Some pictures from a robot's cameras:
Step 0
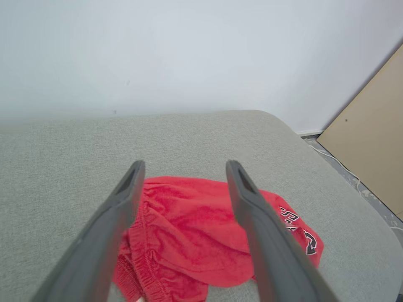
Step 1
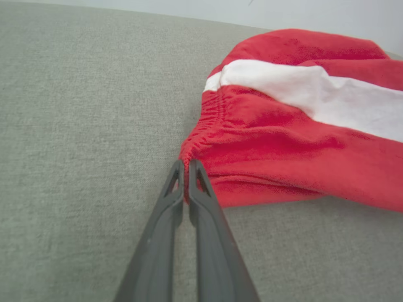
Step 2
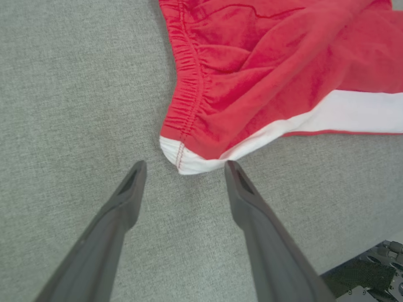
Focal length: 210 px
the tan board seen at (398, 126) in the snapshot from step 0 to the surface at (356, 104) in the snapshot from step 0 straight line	23 cm
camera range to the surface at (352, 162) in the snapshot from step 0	137 cm
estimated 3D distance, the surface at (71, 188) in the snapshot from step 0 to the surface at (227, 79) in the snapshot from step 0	54 cm
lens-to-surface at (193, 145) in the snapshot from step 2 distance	12 cm
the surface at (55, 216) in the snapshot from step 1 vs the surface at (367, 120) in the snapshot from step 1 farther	the surface at (367, 120) in the snapshot from step 1
